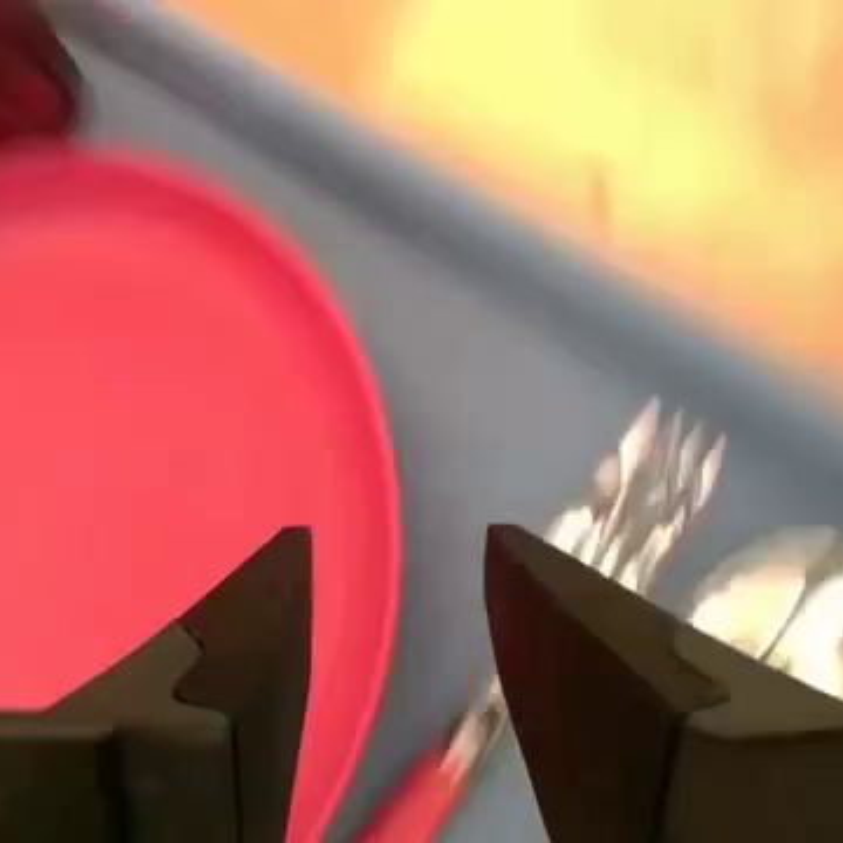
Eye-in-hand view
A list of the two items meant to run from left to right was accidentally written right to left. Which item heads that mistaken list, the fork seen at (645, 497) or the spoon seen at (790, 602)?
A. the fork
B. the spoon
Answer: B. the spoon
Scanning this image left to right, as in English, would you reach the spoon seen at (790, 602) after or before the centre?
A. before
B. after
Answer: B. after
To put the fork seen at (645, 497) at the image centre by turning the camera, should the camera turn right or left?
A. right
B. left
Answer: A. right
